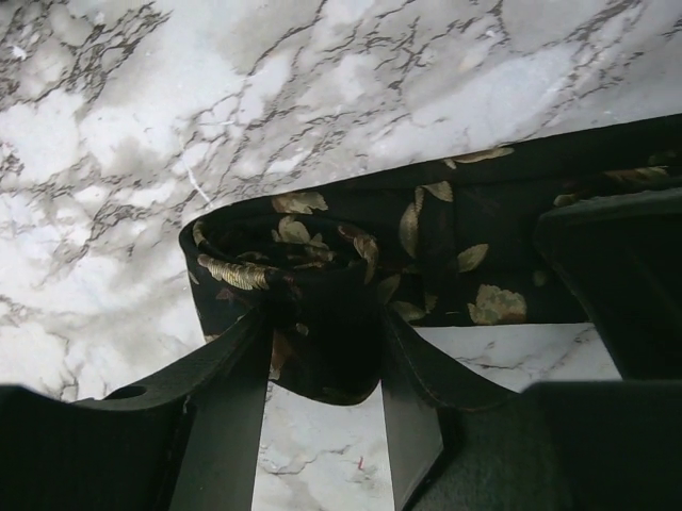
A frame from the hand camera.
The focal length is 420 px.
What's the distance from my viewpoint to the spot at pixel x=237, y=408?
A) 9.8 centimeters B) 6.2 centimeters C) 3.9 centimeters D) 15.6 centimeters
A
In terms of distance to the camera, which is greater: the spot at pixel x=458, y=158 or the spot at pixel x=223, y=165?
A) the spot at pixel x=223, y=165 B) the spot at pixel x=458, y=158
A
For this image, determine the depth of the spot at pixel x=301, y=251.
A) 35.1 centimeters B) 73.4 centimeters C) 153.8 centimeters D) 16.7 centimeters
D
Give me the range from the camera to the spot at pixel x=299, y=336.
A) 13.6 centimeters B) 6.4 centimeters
A
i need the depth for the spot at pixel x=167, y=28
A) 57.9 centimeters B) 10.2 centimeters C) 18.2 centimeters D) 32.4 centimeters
C
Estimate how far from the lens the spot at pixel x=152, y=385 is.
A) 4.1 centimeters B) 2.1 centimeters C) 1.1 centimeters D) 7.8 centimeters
D
